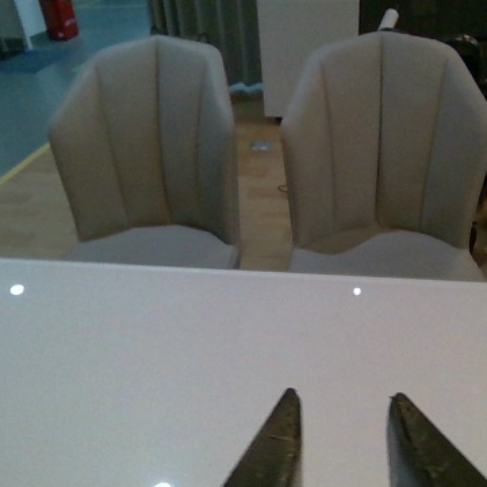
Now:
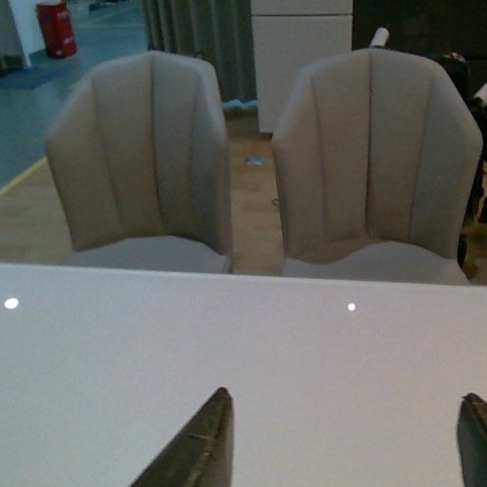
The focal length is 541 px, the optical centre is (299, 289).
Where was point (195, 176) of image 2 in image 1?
[202, 165]
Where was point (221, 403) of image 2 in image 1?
on the gripper
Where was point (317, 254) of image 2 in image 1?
[326, 245]
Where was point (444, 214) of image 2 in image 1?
[457, 203]
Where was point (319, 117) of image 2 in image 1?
[330, 103]
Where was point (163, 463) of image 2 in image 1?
on the gripper
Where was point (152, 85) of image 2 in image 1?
[157, 71]
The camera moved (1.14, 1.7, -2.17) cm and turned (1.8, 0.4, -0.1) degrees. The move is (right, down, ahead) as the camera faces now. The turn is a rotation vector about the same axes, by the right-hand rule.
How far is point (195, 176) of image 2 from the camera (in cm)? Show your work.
In image 1: (202, 165)
Lens distortion: small
Corrected for the turn = (202, 165) rotated by (-1.8, -0.4, 0.1) degrees = (199, 182)
Shift in y = 182 − 176 = 6 px, too small to triangulate
Estimated depth ≈ 121.3 cm
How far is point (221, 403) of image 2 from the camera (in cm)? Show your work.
In image 1: it moves with the camera, so can't triangulate
Estimated depth ≈ 9.5 cm
